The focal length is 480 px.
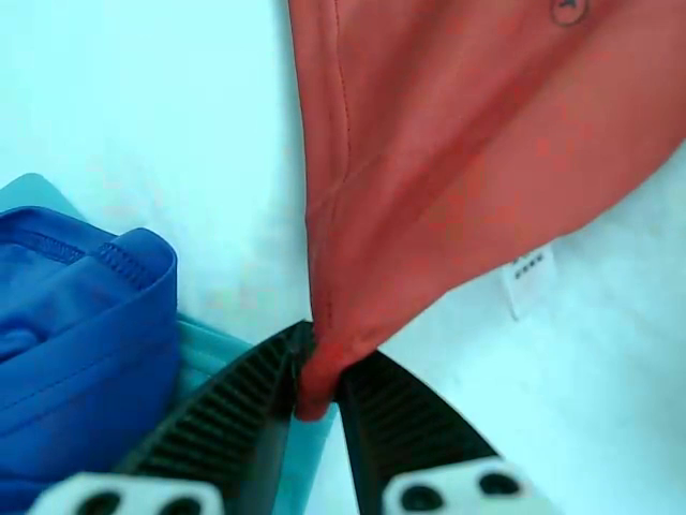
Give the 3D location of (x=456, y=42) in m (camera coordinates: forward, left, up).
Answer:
(0.142, -0.033, 0.063)

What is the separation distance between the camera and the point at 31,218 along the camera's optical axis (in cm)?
19.2

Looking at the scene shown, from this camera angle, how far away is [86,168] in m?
0.204

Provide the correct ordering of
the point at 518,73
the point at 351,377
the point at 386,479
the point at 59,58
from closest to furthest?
the point at 386,479 < the point at 351,377 < the point at 518,73 < the point at 59,58

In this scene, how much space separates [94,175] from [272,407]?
15.1cm

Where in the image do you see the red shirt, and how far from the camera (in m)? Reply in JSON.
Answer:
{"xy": [450, 161], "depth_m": 0.136}

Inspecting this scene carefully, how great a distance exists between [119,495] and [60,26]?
21.8 centimetres

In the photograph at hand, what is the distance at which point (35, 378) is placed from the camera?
13.8cm

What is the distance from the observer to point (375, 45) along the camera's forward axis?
0.158 meters

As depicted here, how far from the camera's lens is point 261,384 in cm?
10.5

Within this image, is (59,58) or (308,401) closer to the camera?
(308,401)

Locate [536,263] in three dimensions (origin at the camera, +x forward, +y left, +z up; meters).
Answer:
(0.159, -0.063, -0.002)

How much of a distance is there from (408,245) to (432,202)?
1.4cm

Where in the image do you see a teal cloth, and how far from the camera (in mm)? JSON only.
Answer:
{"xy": [220, 343], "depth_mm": 181}

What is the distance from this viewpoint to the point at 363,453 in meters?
0.087

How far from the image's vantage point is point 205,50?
193mm

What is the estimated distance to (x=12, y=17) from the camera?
22.1cm

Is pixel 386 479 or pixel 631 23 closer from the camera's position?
pixel 386 479

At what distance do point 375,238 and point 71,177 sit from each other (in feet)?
0.480

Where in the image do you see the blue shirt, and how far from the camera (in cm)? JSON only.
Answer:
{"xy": [75, 311], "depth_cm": 14.9}
